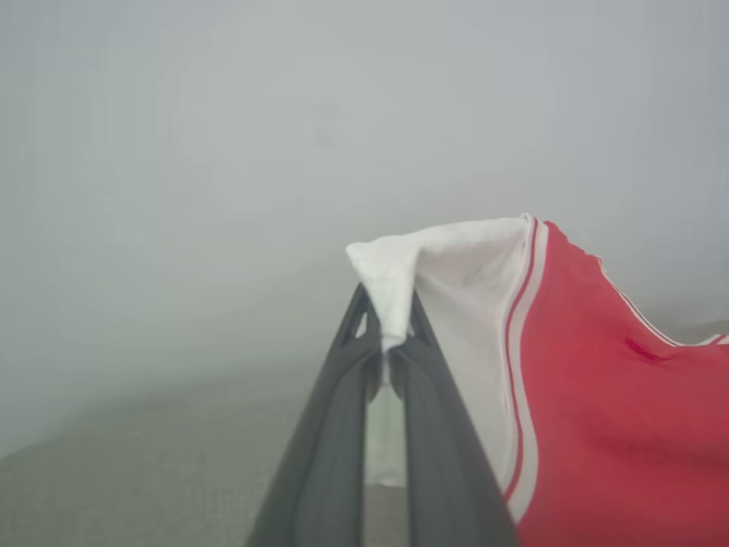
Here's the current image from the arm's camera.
Input: So how far away from us is pixel 690,263 in this picture? Give it in inches. Say it as you would aloud.
Output: Twenty-two inches.
Input: pale grey wall visible? Answer yes or no.
Output: Yes.
Input: From where this photo was taken, how far away is pixel 188,80? Give it in inches. Say it as you would aloud.
Output: Fourteen inches.
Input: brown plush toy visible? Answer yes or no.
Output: No.
